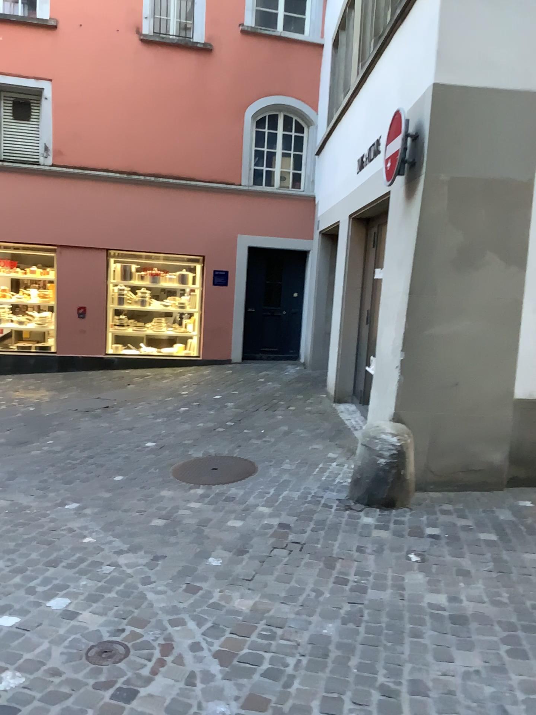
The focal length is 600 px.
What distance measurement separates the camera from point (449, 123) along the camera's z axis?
419 centimetres

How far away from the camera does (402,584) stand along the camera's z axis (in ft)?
10.0

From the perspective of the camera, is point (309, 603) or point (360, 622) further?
point (309, 603)

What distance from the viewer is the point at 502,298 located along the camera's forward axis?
170 inches

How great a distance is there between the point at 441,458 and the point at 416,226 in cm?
170

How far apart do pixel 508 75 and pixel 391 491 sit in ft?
9.85

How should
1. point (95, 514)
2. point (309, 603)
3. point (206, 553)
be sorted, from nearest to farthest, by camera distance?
point (309, 603), point (206, 553), point (95, 514)

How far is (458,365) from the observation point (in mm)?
4352

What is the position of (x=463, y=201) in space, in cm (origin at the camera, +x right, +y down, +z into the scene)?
(140, -106, 426)

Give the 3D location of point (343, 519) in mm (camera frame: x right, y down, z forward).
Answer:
(501, 1113, 3908)

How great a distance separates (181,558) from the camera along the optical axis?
130 inches

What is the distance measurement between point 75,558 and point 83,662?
99 centimetres

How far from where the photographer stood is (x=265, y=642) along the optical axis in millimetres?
2525

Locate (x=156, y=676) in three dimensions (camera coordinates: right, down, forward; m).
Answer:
(-0.42, 1.25, 2.28)

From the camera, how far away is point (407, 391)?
14.3 feet

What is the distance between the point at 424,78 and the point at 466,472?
288 cm

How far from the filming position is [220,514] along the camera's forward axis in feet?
13.0

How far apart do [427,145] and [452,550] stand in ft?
8.94

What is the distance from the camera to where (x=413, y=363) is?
434 centimetres

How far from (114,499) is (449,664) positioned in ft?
8.40

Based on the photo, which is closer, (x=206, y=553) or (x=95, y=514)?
(x=206, y=553)

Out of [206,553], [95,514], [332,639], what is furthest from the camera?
[95,514]
